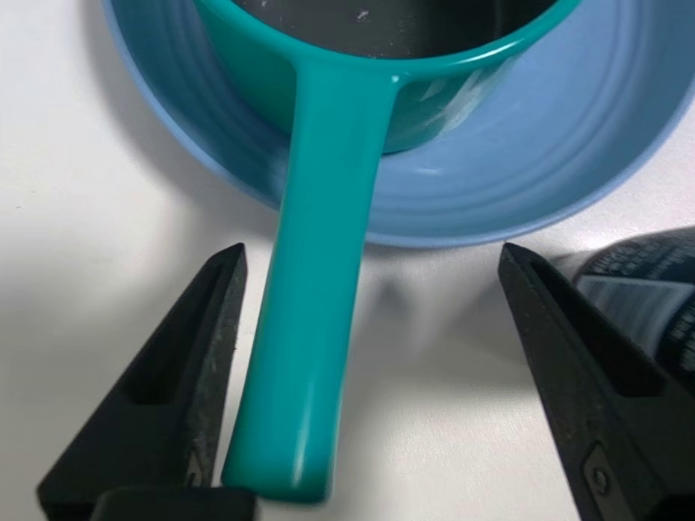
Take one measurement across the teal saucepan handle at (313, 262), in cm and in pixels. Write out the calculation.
Real size ≈ 8.5 cm
Edge pixels: (272, 498), (348, 68)
Size in the image = √((348 − 272)² + (498 − 68)²) = 437 px
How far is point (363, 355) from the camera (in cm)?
16.5
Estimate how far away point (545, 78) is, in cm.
17.0
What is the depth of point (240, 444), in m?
0.083
